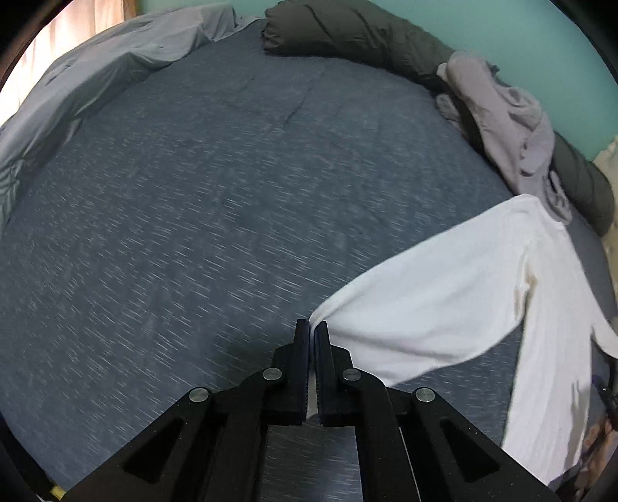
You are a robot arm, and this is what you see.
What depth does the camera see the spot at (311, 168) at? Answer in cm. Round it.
26 cm.
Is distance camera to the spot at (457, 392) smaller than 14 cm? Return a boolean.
False
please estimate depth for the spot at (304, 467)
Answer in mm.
134 mm.
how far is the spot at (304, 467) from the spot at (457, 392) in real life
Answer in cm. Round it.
16 cm.
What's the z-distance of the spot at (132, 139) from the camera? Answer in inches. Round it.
9 in.
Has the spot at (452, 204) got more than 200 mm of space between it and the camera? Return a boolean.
True
